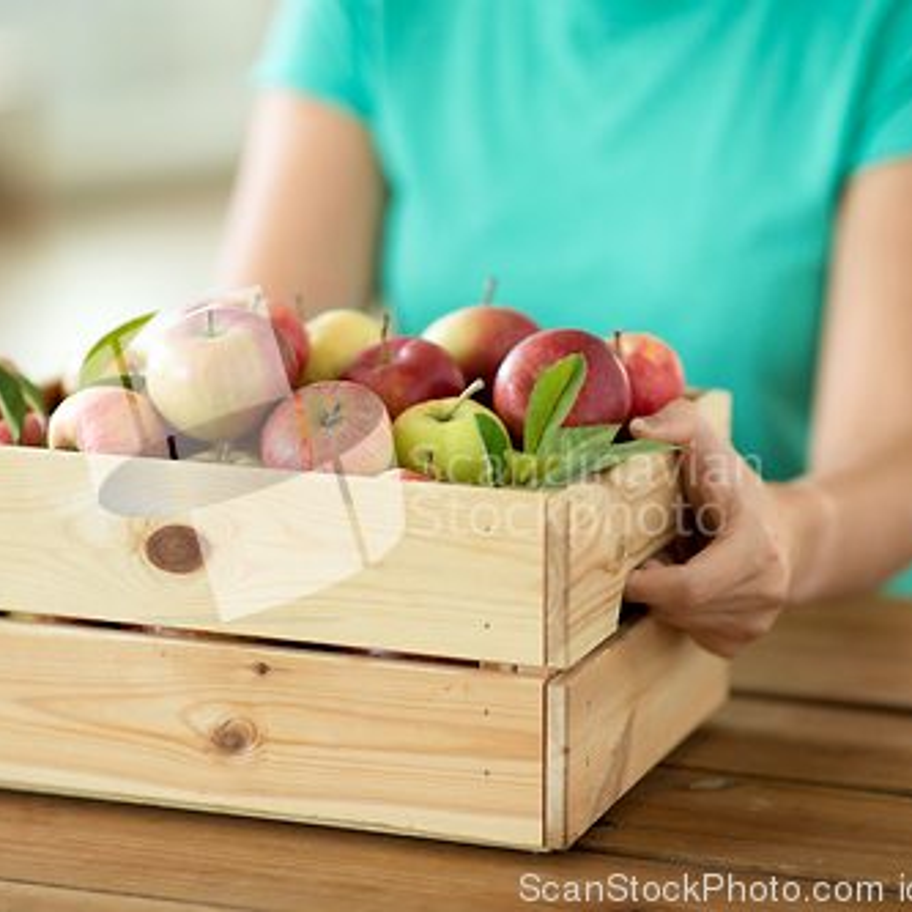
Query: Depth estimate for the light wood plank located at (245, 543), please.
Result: 1.063 meters
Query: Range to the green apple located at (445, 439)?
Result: 1.073 meters
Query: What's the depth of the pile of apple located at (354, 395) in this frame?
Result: 1.084 meters
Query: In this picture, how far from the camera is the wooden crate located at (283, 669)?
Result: 1.075 meters
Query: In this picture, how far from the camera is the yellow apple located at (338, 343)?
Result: 1.190 meters
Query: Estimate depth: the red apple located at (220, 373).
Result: 1.084 meters
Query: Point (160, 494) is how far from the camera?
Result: 1.074 meters
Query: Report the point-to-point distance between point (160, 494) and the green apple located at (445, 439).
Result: 0.145 meters
